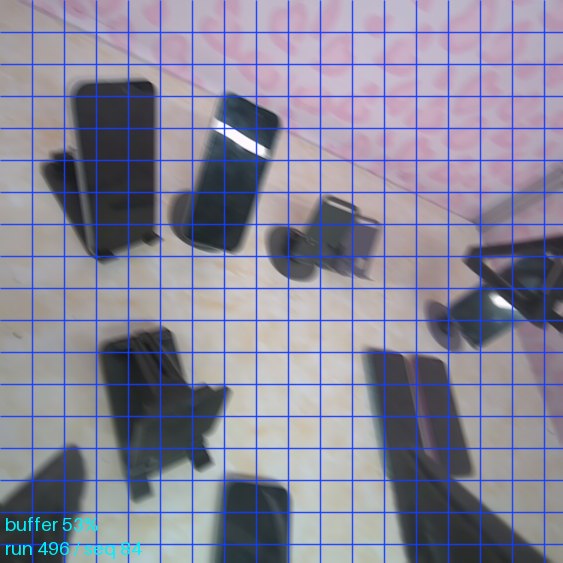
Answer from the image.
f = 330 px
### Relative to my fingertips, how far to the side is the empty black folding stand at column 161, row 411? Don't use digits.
five centimetres left

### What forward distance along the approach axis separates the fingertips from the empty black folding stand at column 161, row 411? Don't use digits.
nine centimetres

